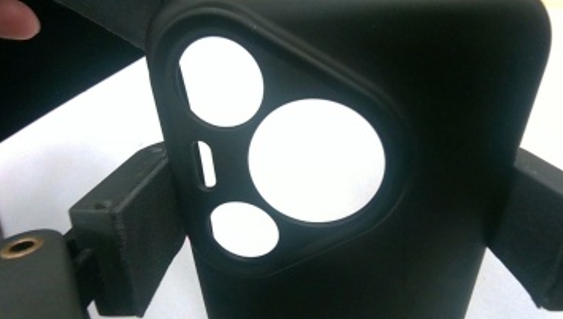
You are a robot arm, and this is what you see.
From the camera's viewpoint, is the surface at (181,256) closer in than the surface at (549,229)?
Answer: nope
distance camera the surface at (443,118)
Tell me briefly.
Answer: The estimated depth of the surface at (443,118) from the camera is 6.8 centimeters.
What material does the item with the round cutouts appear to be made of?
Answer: It appears to be made of a matte, flexible plastic or silicone.
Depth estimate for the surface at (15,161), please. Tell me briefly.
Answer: The surface at (15,161) is at a depth of 37.1 centimeters.
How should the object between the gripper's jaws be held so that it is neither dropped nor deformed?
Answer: Firmly but gently, by its sides.
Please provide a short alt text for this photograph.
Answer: A black phone case with camera cutouts is positioned between two dark gripper jaws above a white surface.
